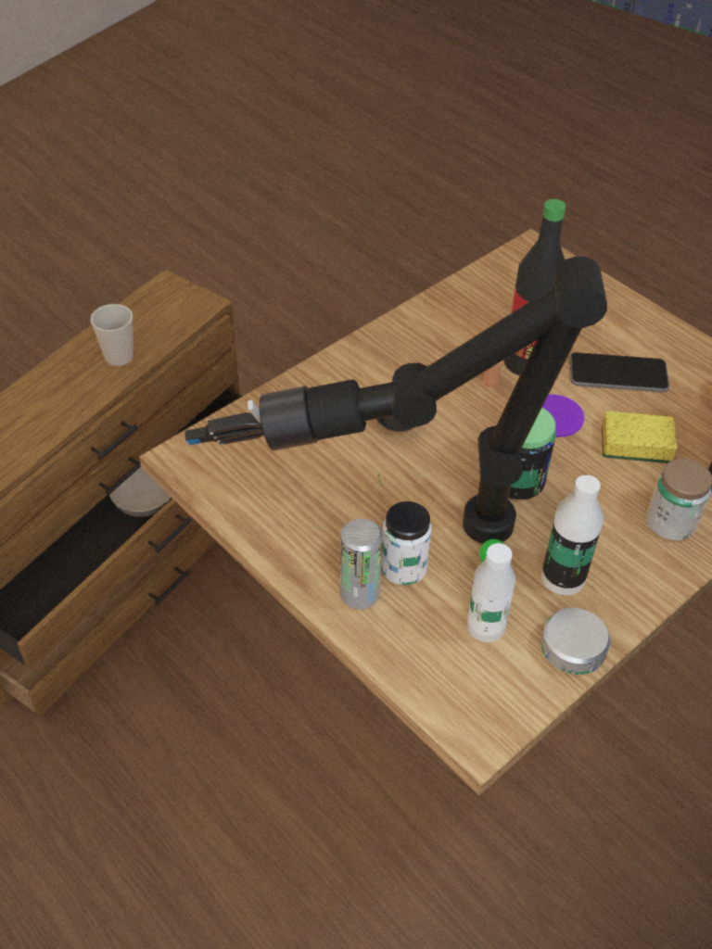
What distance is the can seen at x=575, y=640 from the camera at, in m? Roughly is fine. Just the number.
1.4
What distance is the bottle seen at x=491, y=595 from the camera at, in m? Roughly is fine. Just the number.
1.4
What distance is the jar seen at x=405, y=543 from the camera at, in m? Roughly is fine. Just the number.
1.4
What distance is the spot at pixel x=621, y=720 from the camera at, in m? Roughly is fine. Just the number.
2.4
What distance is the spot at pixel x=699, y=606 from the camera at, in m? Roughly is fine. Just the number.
2.6
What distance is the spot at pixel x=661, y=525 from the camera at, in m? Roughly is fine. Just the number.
1.5
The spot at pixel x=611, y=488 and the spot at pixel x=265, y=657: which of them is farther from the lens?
spot at pixel x=265, y=657
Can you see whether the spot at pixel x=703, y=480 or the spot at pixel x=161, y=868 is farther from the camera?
spot at pixel x=161, y=868
